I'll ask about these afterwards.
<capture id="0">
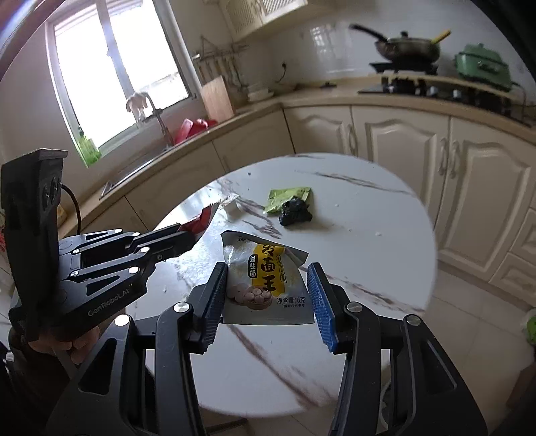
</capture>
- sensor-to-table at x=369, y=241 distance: 24.5 centimetres.
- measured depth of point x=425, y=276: 17.5 centimetres.
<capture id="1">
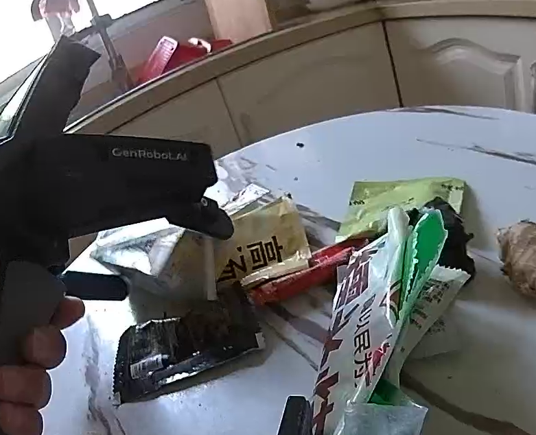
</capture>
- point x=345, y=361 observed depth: 10.1 centimetres.
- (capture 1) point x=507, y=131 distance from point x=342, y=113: 58.1 centimetres.
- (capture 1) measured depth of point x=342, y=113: 88.4 centimetres.
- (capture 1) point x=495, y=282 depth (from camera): 18.4 centimetres.
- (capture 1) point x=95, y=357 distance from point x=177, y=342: 7.7 centimetres.
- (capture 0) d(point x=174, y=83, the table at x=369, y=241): 152.9 centimetres.
